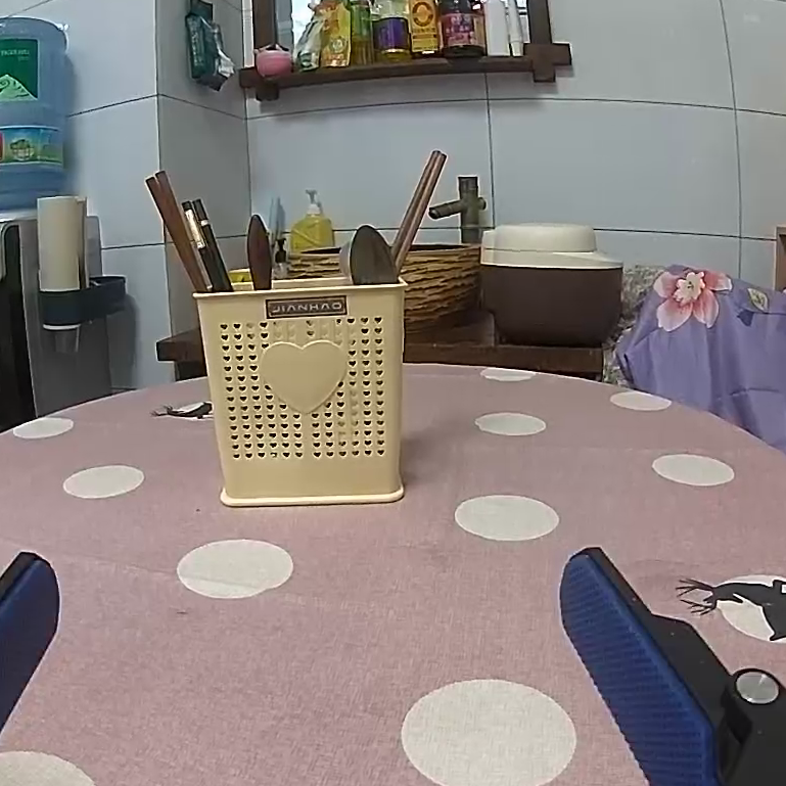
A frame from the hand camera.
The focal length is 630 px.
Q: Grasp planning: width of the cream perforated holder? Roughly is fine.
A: 13 centimetres
